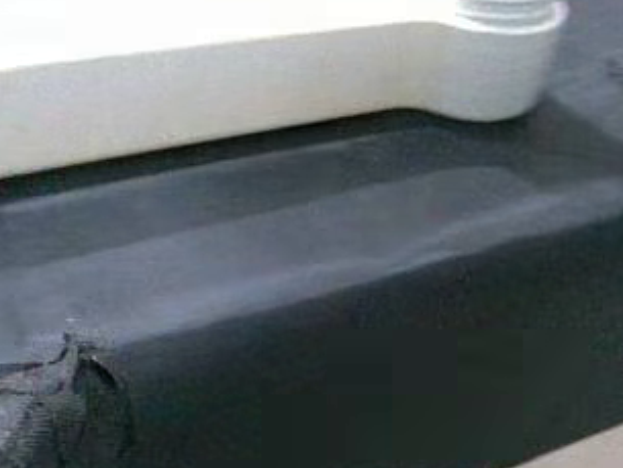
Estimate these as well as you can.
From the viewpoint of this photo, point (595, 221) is nine inches away.
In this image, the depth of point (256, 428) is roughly eight inches.
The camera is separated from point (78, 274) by eight inches.
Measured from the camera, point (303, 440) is eight inches away.
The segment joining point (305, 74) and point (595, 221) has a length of four inches.
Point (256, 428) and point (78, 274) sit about two inches from each other.
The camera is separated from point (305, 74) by ten inches.
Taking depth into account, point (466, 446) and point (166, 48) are six inches apart.
